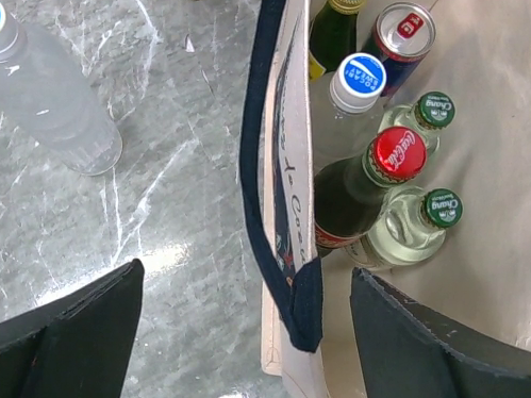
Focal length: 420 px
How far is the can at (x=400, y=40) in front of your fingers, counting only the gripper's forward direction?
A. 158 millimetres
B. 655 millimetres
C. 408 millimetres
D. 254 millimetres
D. 254 millimetres
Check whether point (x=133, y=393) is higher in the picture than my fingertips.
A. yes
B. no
B. no
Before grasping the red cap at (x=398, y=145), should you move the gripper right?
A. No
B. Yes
B. Yes
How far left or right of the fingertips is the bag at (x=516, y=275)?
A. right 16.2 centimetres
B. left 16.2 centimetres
A. right 16.2 centimetres
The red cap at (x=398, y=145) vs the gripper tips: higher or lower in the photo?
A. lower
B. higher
B. higher
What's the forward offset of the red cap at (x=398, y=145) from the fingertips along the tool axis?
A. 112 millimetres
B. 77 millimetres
B. 77 millimetres
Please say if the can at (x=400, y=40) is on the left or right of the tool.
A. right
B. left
A. right
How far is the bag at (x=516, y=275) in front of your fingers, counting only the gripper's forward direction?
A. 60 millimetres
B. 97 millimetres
A. 60 millimetres
